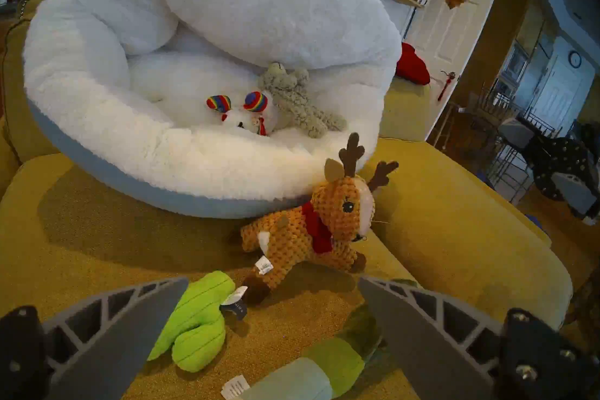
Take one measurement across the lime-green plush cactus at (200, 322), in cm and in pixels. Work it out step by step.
Real size ≈ 8.7 cm
Edge pixels: (177, 365), (227, 275)
Size in pixels = √((227 - 177)² + (365 - 275)²) = 103 px
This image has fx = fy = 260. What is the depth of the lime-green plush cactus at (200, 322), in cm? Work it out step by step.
Depth = focal length × real size / size in pixels = 260 × 8.7 / 103 = 22.0 cm
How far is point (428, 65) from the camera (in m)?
2.288
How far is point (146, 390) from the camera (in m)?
0.181
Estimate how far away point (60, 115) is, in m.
0.219
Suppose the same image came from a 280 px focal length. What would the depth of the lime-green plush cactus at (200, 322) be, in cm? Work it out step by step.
Depth = focal length × real size / size in pixels = 280 × 8.7 / 103 = 23.7 cm
